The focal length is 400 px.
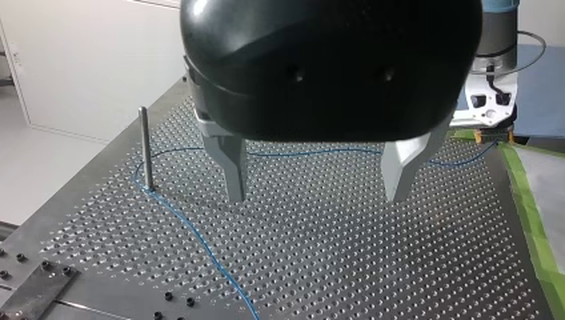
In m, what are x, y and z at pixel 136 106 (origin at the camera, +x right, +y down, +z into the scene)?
(-0.649, -0.288, 1.751)

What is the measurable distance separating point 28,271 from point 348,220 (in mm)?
479

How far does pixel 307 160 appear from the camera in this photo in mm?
830

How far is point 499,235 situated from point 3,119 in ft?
7.17

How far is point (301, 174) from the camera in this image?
2.594 feet

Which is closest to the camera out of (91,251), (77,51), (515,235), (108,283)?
(108,283)

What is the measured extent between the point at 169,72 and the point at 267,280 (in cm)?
126.5

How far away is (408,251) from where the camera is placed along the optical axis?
0.66 metres

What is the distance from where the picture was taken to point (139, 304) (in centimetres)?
51.9

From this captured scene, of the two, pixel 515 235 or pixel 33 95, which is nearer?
pixel 515 235

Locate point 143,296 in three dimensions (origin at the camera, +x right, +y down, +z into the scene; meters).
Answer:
(-0.188, 0.162, 0.530)

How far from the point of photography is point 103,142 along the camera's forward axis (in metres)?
1.91

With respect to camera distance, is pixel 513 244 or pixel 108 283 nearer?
pixel 108 283

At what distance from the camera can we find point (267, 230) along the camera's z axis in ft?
2.15

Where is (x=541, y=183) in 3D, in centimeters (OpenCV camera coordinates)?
(54.8, 2.3, 87.5)

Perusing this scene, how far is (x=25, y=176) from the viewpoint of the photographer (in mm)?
1670

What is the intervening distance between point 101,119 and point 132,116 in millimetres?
159

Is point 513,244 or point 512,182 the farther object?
point 512,182

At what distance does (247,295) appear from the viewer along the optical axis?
1.809 feet

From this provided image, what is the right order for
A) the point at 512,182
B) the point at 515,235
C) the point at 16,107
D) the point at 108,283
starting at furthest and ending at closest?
the point at 16,107 > the point at 512,182 > the point at 515,235 > the point at 108,283

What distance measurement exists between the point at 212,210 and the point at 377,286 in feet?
0.95

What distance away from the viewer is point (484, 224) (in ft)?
2.42

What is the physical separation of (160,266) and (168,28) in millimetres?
1183
